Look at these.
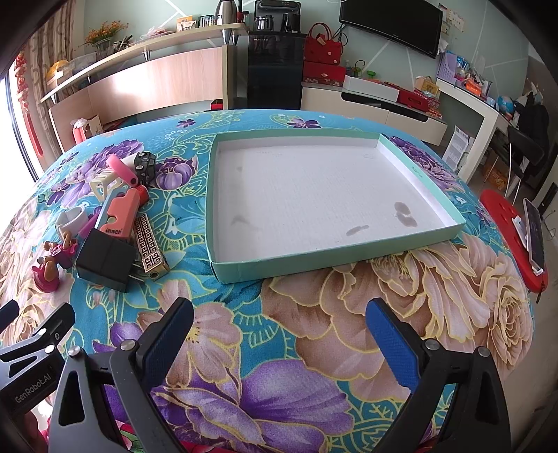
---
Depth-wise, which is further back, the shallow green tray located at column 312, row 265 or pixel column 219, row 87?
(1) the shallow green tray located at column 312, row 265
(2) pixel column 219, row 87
2

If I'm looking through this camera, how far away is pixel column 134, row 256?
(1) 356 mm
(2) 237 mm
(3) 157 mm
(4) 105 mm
3

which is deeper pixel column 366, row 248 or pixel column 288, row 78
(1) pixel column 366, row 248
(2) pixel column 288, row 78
2

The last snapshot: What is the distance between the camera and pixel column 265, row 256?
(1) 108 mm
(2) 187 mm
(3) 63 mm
2

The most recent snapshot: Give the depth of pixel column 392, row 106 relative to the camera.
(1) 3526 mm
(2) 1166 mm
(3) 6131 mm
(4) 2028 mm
2

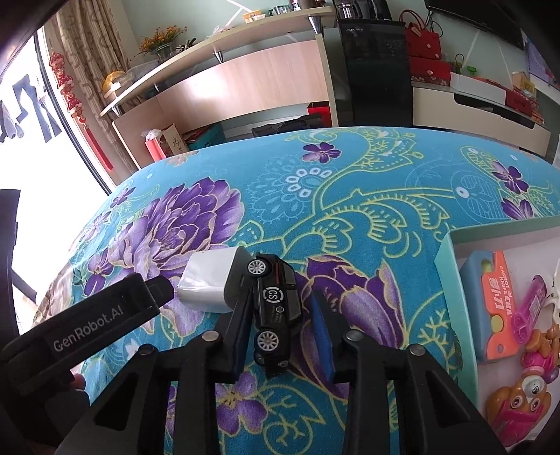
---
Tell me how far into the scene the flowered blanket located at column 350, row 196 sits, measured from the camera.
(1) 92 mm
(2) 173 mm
2

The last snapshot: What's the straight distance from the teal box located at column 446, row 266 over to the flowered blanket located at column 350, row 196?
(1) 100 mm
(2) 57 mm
1

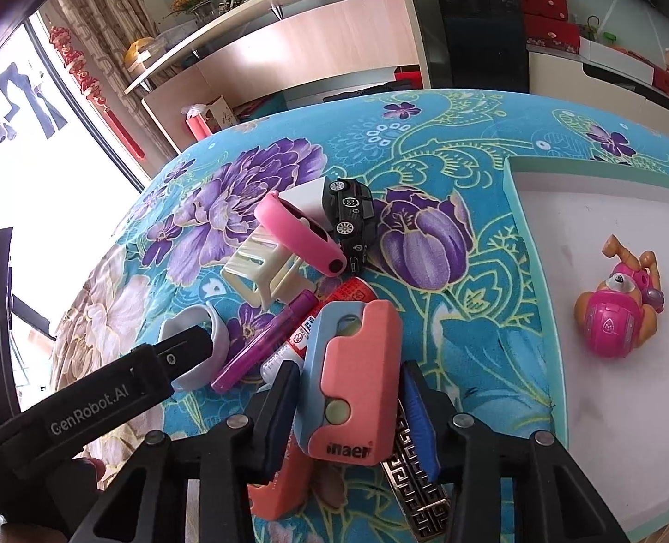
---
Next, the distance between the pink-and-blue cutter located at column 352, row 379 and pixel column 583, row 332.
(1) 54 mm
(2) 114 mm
2

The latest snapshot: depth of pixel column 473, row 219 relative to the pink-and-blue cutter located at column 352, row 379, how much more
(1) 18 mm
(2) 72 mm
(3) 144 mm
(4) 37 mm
2

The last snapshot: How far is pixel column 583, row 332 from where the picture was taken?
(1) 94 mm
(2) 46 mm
1

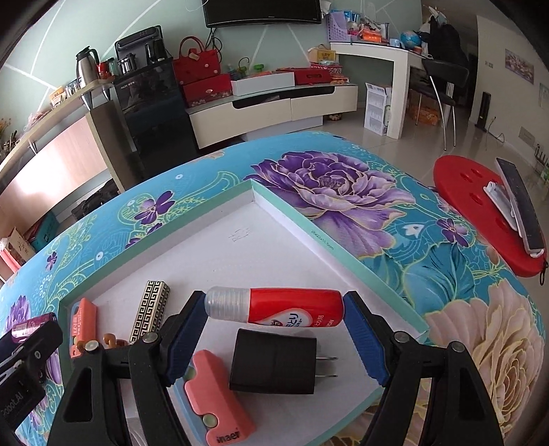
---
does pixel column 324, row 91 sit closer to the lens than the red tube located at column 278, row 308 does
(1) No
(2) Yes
1

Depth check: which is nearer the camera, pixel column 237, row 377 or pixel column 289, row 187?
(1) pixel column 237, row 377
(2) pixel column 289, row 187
1

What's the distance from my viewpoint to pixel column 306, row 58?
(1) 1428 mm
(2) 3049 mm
1

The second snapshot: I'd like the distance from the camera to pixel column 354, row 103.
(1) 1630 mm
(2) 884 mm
2

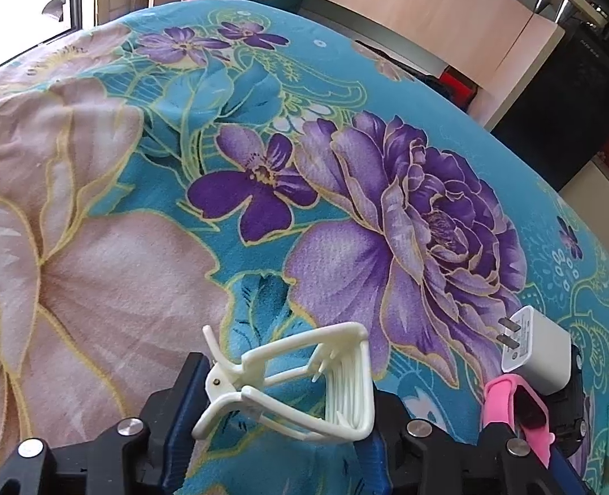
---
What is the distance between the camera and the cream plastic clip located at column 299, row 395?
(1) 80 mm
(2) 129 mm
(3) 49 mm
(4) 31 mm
2

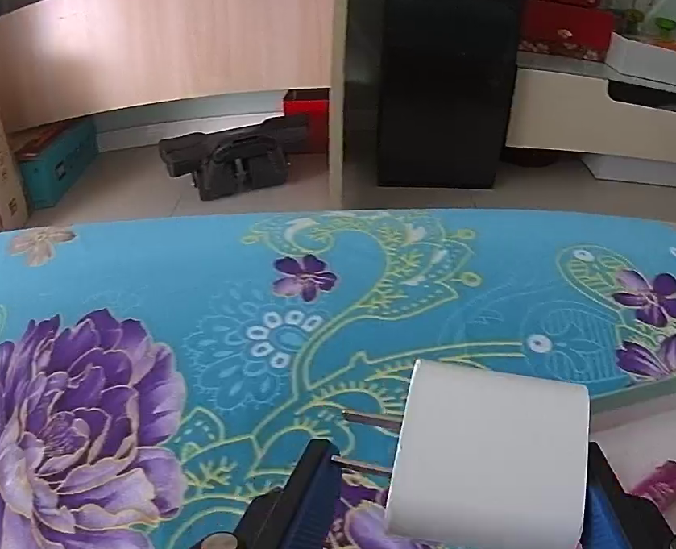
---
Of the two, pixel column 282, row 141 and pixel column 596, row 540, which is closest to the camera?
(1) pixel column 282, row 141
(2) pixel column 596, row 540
2

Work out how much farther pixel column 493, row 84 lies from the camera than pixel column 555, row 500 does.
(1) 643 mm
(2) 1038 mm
2

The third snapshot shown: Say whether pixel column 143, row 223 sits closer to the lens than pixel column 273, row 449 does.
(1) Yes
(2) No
2

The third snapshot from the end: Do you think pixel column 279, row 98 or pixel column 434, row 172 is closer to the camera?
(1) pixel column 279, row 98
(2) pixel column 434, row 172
2

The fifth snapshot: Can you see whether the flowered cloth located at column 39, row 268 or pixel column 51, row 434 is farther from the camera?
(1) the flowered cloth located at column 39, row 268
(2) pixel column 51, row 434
1

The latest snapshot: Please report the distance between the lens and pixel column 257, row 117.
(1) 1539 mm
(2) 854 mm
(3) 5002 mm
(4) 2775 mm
1

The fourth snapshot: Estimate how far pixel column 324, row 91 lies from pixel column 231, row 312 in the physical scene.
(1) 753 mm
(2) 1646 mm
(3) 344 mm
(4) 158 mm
2

